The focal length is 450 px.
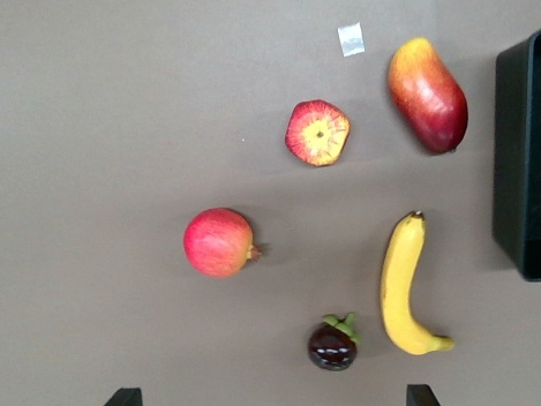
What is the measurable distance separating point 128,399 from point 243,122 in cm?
40.8

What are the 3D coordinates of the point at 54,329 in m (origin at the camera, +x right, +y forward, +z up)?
(-0.285, 0.605, -0.168)

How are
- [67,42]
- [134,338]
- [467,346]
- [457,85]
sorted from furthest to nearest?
[134,338] → [467,346] → [67,42] → [457,85]

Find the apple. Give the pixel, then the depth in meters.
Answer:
(316, 134), 0.451 meters

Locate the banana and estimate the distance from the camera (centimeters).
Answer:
[405,285], 50.8 centimeters

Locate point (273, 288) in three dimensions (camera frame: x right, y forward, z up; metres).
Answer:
(0.005, 0.562, -0.109)

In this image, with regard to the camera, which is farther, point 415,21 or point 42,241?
point 42,241

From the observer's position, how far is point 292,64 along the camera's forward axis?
499mm

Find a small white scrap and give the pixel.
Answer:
(351, 39)

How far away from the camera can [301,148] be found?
45.6cm

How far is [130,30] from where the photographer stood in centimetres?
50.8

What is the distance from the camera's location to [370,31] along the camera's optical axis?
483 millimetres

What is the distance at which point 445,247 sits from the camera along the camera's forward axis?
0.529 metres

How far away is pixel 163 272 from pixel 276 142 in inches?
8.58

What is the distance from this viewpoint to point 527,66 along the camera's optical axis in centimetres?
39.3

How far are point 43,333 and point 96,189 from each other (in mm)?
219

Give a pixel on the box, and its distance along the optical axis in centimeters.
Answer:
(510,148), 44.9 centimeters

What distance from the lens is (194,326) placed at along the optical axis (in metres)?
0.585

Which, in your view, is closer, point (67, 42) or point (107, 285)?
point (67, 42)

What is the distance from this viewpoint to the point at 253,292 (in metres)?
0.566

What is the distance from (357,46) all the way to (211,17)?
6.28 inches
